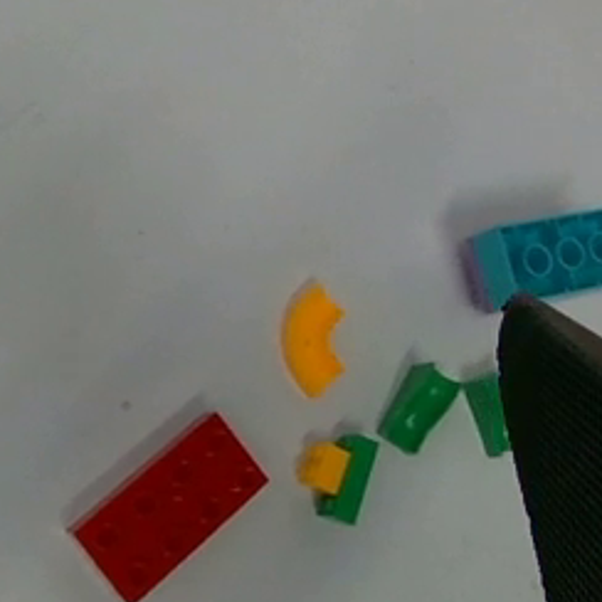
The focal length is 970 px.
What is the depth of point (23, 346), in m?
0.345
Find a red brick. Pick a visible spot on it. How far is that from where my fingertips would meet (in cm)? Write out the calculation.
Where the fingertips would meet: at (214, 306), depth ≈ 14.9 cm
Red brick: at (171, 507), depth ≈ 32.8 cm
Ahead = object depth − fingertip depth = 32.8 − 14.9 = 17.9 cm
Right of the fingertips ≈ -2.2 cm
Down from the fingertips ≈ 9.0 cm
Straight-line distance = √(ahead² + right² + down²) = √(17.9² + (-2.2)² + 9.0²) = 20.2 cm
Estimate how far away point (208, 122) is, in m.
0.392
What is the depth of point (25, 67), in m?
0.373
